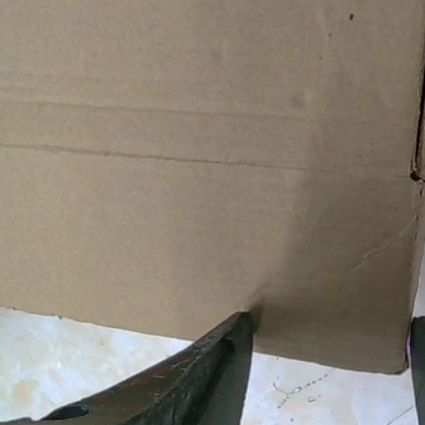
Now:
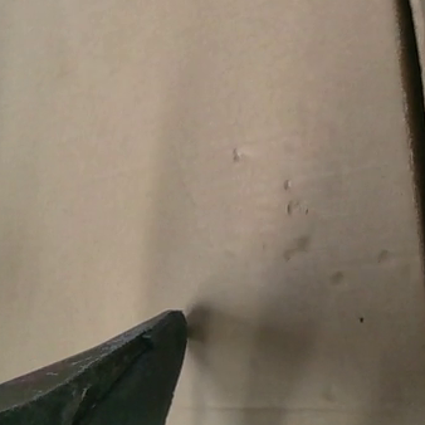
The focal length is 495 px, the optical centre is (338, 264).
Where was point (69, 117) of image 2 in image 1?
out of view
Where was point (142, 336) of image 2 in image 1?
on the gripper
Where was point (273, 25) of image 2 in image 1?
out of view
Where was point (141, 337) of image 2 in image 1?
on the gripper
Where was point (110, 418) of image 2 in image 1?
on the gripper
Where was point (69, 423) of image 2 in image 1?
on the gripper
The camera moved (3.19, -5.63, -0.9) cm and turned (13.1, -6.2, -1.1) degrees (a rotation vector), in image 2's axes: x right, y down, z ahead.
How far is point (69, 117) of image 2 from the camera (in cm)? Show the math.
Match in image 1: out of view, so can't triangulate
Depth ≈ 16.5 cm
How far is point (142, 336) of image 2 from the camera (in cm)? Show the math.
Match in image 1: it moves with the camera, so can't triangulate
Depth ≈ 12.1 cm
